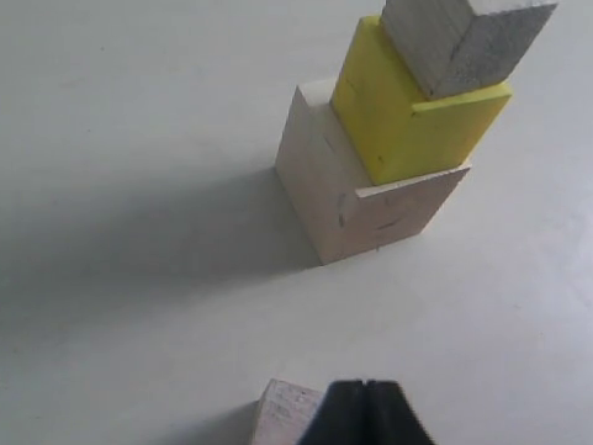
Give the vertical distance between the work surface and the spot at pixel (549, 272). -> 0.0 centimetres.
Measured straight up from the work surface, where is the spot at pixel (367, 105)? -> 11.1 centimetres.
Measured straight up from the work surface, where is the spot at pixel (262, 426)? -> 4.0 centimetres.
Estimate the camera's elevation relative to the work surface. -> 33.5 centimetres.
